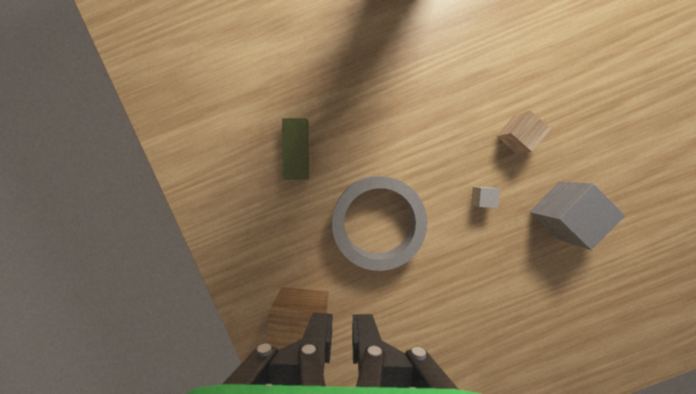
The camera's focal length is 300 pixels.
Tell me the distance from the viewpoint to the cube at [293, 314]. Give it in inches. 11.3 in.
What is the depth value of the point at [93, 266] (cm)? 107.1 cm.
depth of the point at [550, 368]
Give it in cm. 35.5 cm.
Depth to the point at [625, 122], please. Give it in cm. 32.9 cm.
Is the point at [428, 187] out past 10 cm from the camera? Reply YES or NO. YES.
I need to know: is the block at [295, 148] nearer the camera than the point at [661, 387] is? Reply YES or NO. YES.
